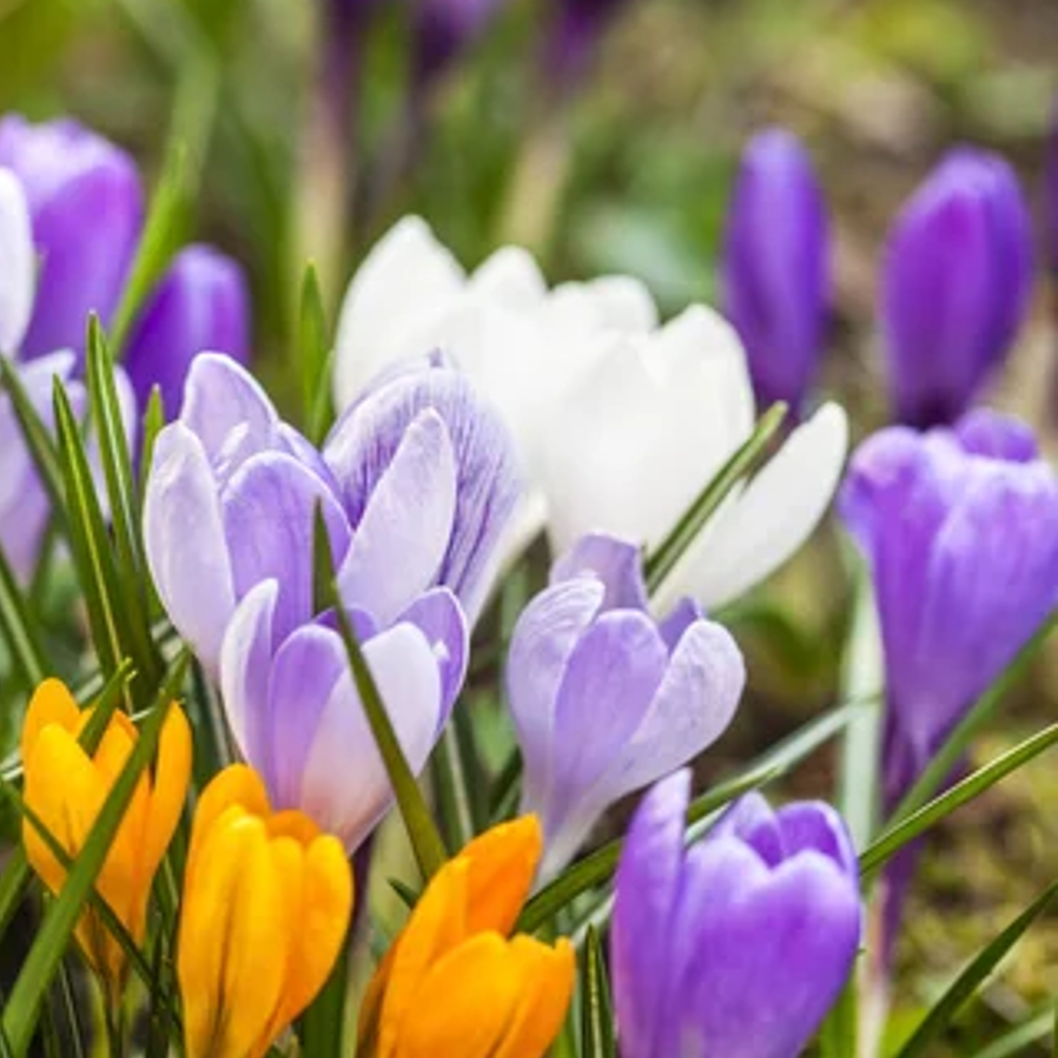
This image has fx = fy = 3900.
From the camera, how far is the white petal near (765, 517)?

Somewhere near 18.6 in.

Tell me the distance from the viewpoint to the purple crocus flower near (719, 983).

Close to 15.6 in.

How long would a straight line from the yellow crocus flower near (461, 1006) to the white petal near (765, 517) be?

About 4.0 in.

